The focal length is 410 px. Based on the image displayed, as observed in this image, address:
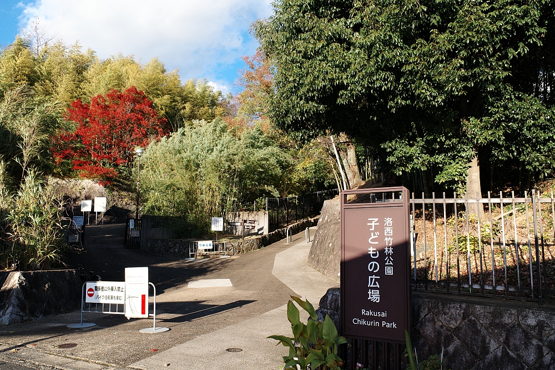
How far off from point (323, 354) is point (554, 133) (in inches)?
356

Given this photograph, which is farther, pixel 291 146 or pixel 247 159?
pixel 291 146

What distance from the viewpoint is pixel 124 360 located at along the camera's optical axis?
5574mm

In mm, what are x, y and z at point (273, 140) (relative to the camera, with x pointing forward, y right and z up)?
(27312, -276, 2926)

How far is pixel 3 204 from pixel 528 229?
10.1 metres

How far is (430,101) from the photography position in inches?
386

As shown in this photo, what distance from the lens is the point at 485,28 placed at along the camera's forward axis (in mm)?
9031

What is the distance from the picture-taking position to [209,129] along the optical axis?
22.1m

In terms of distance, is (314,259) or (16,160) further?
(314,259)

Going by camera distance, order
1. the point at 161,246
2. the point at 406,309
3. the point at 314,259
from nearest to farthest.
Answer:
1. the point at 406,309
2. the point at 314,259
3. the point at 161,246

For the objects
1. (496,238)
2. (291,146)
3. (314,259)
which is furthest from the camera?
(291,146)

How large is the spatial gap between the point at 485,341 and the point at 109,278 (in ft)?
39.1

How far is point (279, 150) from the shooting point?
25438 mm

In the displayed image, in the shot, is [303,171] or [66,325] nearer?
[66,325]

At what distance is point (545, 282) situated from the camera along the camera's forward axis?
4.75 m

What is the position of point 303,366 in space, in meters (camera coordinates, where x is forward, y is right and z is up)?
(4.12, 0.26, -1.81)

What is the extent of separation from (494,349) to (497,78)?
734 cm

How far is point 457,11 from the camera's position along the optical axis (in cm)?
950

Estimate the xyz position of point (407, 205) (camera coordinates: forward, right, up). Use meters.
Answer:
(4.59, 1.45, -0.23)

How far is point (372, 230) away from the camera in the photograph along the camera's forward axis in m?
4.75

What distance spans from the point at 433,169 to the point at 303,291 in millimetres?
5898

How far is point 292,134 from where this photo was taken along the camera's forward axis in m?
12.8

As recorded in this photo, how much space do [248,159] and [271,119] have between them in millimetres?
9018
